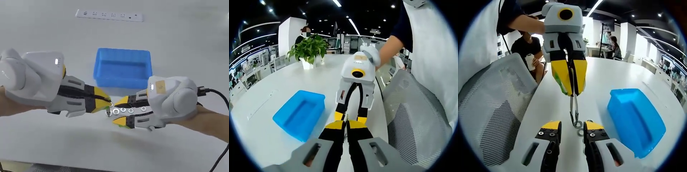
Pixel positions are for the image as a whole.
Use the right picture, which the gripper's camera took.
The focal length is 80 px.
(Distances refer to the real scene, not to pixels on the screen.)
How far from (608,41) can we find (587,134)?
210.0 centimetres

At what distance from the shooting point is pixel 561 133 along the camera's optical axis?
0.429ft

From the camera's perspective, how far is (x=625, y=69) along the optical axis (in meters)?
0.463

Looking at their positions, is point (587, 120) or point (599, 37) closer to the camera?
point (587, 120)

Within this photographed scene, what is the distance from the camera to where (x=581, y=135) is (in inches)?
5.04

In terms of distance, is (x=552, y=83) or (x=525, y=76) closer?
(x=525, y=76)

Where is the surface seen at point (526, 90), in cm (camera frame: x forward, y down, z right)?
(22.5, 1.0, -16.1)

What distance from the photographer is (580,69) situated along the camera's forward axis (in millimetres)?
96

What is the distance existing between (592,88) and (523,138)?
254 millimetres

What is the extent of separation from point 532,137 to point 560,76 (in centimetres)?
13.7

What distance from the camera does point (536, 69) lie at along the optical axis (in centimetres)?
68.1

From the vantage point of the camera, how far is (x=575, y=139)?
12.1 centimetres

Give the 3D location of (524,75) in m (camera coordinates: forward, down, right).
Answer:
(0.226, -0.042, -0.170)

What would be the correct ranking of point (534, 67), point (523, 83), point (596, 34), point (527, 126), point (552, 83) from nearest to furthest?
1. point (527, 126)
2. point (523, 83)
3. point (552, 83)
4. point (534, 67)
5. point (596, 34)

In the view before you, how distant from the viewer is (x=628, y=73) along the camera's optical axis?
404 millimetres

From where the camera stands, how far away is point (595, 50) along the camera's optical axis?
6.450ft
